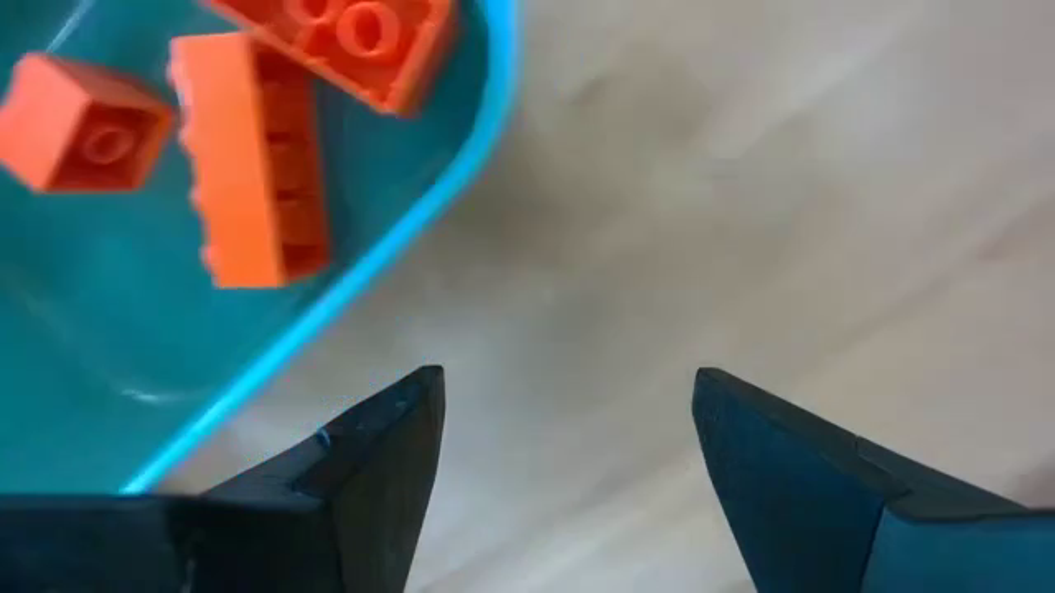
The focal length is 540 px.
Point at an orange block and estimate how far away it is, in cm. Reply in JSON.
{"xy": [86, 124], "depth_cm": 15.3}
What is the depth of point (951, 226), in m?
0.158
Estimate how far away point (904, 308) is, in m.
0.165
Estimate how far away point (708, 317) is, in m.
0.173
